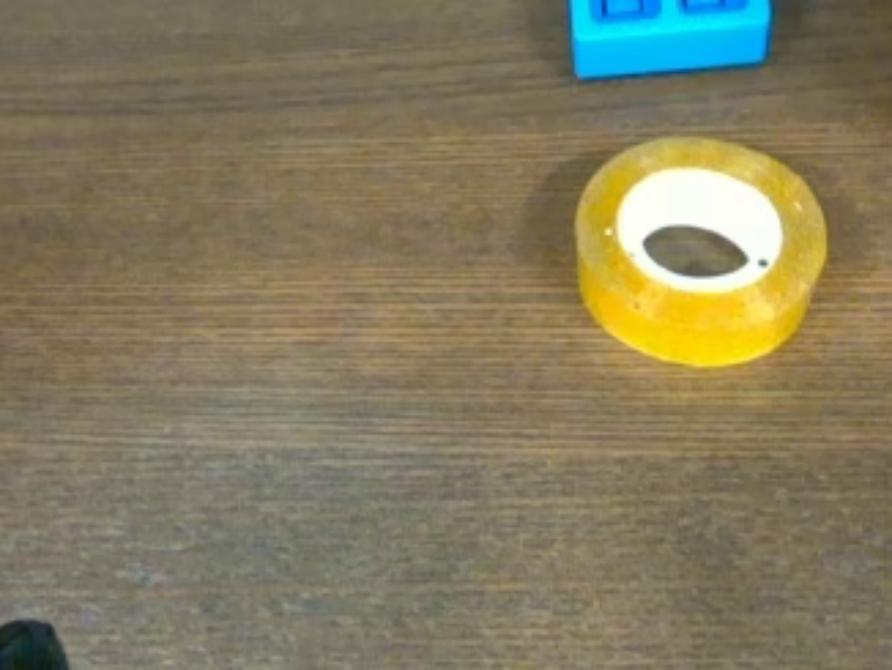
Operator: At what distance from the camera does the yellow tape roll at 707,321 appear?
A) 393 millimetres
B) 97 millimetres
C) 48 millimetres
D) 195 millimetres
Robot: D
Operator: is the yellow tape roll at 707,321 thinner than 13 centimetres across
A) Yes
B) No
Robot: A
